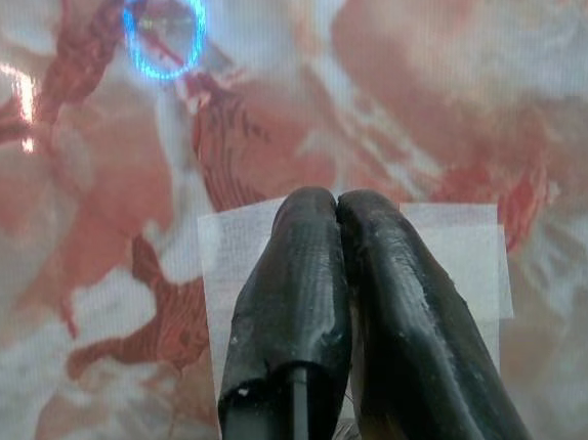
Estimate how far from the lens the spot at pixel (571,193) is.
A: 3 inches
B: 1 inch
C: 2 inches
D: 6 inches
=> D
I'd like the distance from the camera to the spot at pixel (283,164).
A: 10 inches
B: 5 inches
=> B
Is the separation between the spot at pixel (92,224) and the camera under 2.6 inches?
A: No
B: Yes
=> A
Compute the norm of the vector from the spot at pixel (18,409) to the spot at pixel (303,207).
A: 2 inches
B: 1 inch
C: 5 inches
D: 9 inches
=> C
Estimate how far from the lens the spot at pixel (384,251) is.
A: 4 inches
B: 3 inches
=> B
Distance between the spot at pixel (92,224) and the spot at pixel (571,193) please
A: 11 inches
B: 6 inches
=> B
